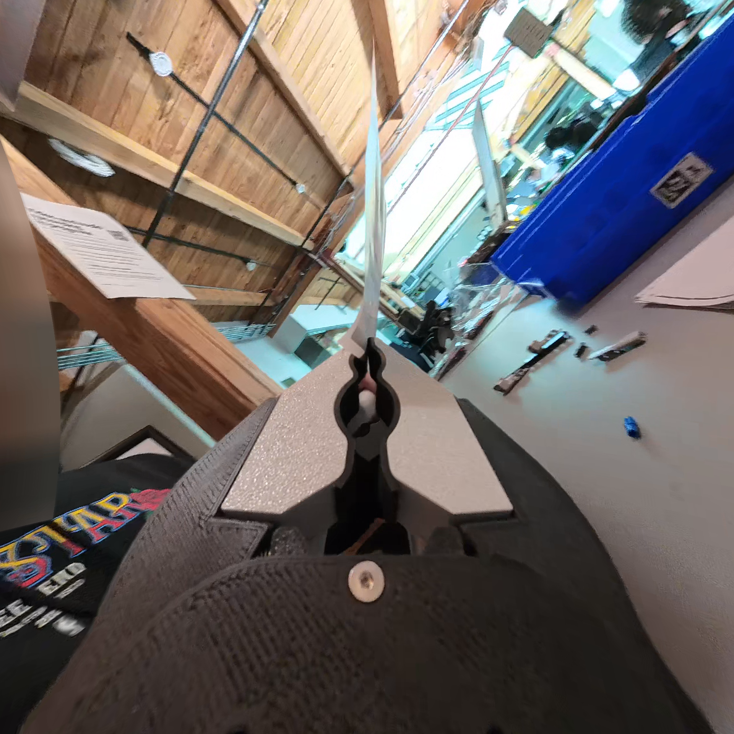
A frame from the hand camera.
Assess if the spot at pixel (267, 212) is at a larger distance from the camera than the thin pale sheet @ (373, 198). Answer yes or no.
Yes
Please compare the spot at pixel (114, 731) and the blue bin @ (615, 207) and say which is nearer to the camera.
The spot at pixel (114, 731)
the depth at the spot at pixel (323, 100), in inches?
About 141 inches
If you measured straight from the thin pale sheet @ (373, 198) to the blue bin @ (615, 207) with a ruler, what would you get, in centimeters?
About 35 centimeters
